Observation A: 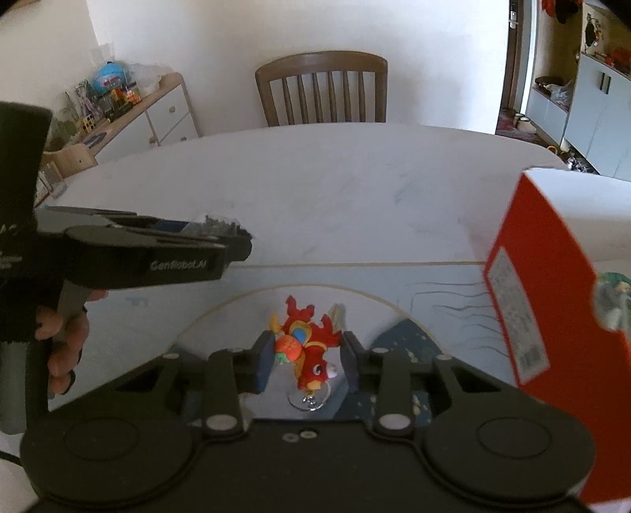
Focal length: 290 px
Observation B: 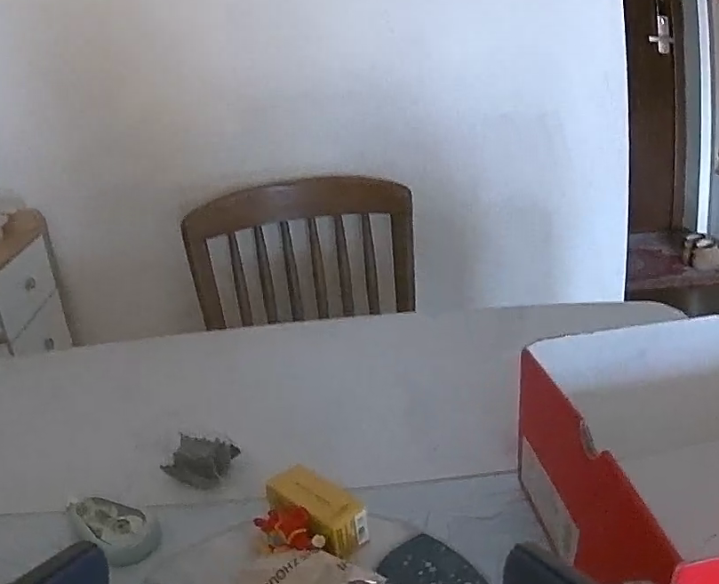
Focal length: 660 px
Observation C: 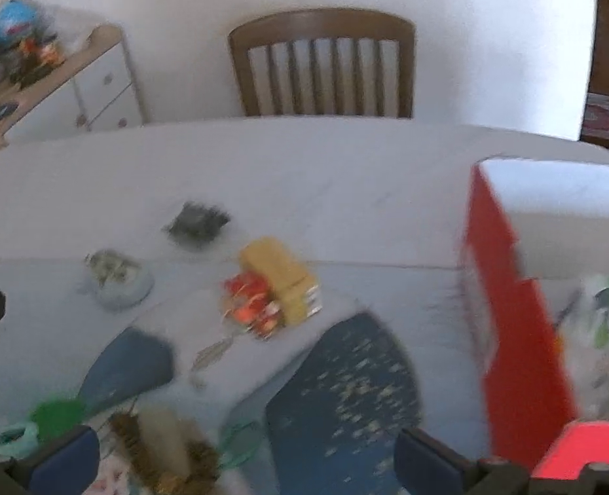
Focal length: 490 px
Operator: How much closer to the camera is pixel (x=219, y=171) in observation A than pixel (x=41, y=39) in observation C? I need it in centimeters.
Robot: 66.9 centimetres
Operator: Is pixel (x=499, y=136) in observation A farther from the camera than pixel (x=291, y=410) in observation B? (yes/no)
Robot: no
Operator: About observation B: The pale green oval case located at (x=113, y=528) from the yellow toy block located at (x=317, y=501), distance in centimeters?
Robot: 15.1 centimetres
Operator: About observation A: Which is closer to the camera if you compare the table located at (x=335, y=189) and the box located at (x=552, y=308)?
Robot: the box
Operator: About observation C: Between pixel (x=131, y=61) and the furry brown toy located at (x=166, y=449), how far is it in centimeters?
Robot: 127.8 centimetres
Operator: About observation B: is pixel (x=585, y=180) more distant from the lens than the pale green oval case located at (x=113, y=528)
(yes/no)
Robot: yes
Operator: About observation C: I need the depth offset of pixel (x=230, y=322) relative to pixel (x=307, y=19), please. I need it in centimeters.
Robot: -73.2 centimetres
